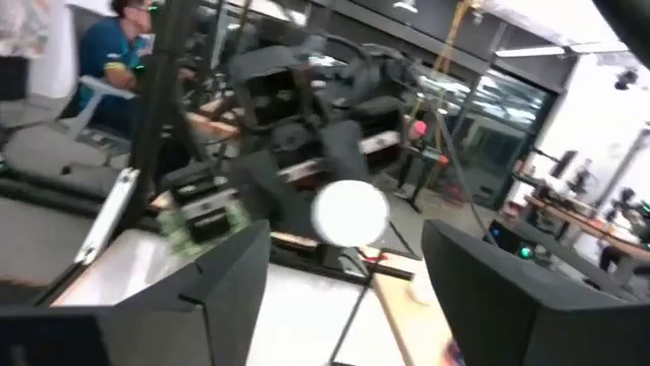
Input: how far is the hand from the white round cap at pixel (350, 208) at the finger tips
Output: About 2.6 inches.
